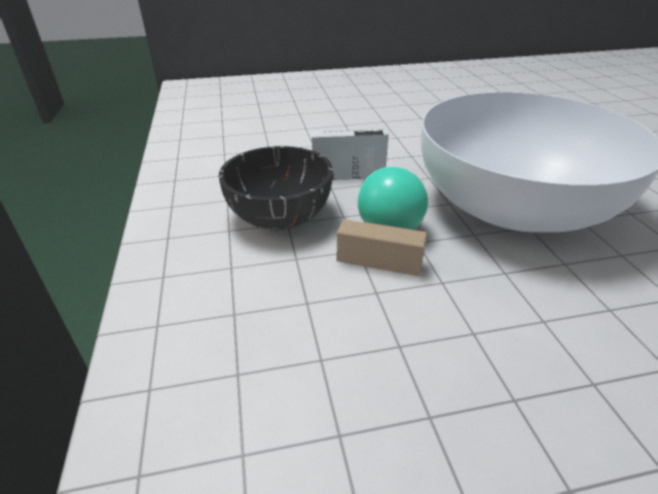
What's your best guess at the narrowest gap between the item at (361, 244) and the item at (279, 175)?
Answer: 1 inch.
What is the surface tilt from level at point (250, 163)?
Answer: 84 deg.
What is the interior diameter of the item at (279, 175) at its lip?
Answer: 3 inches.
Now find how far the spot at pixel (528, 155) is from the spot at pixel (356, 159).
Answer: 7 inches.
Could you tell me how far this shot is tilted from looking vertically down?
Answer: 53 deg.
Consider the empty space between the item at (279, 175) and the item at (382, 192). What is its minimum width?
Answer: 1 inch.
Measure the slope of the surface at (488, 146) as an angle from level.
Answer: 44 deg.
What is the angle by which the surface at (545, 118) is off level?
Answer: 78 deg.
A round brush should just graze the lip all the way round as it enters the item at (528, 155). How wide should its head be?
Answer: 7 inches.
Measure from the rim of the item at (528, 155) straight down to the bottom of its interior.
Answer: 3 inches.
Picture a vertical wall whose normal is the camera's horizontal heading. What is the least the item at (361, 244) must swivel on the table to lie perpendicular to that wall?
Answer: 74 deg.
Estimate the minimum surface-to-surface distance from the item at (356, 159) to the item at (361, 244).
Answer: 4 inches.
